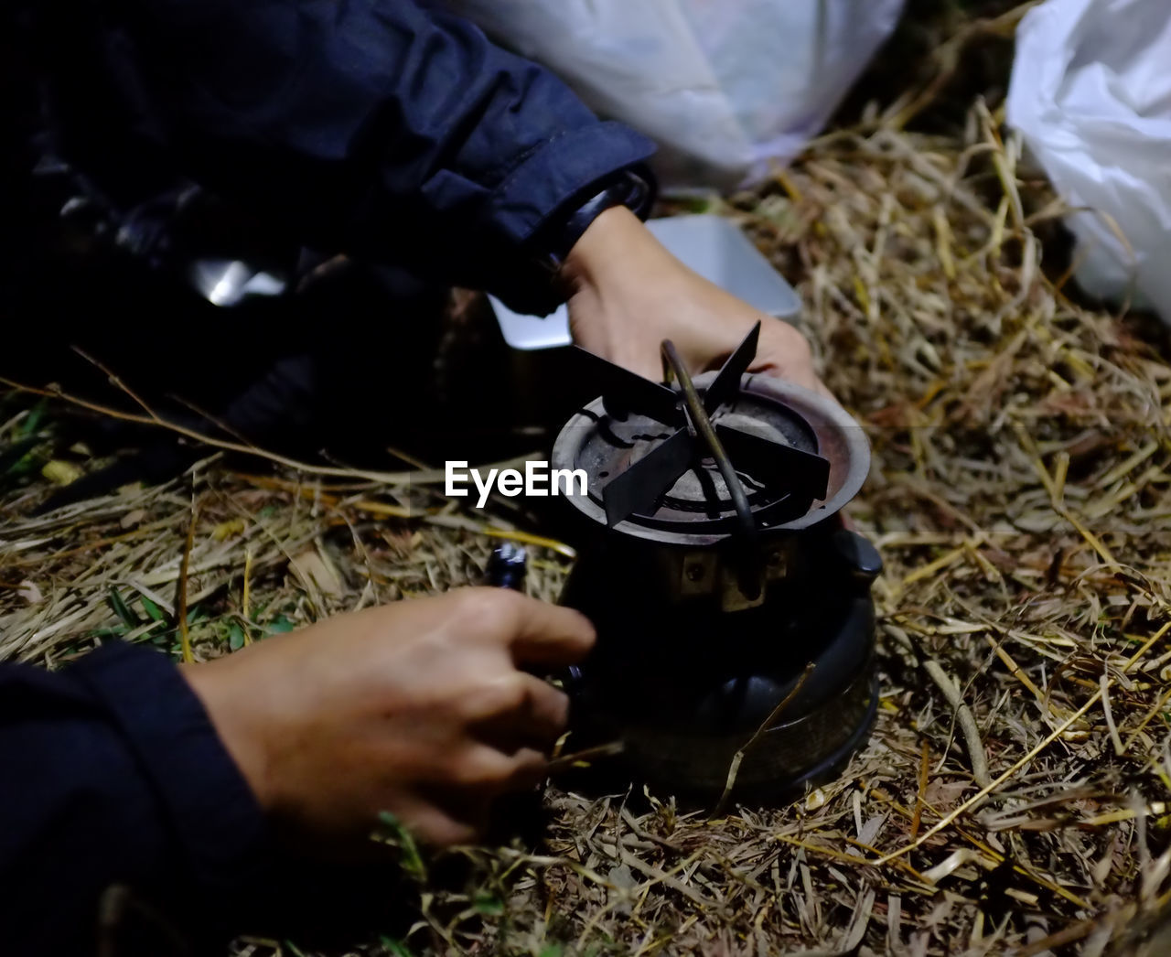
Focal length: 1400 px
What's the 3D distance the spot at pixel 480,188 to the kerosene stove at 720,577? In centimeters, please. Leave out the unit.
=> 18.2
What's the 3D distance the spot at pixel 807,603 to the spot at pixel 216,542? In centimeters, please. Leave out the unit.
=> 24.0
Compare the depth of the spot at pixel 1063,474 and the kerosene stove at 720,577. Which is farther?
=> spot at pixel 1063,474
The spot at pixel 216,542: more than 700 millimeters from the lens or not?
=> No.
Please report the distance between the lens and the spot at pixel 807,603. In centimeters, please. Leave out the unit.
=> 43.1
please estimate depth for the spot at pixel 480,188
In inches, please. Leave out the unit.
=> 19.6
